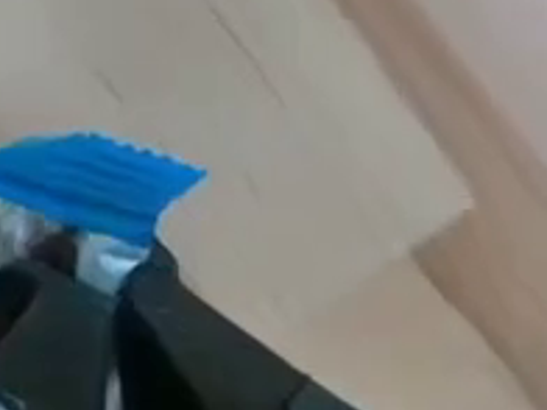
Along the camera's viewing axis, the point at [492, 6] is 15.1 cm out.
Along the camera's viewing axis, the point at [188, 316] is 9.3 cm out.
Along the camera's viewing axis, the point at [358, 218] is 15.0 cm out.
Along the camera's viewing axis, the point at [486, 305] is 15.6 cm out.
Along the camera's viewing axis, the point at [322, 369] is 15.1 cm out.
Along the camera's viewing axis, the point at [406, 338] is 15.3 cm out.
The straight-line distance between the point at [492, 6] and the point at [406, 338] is 5.3 cm.
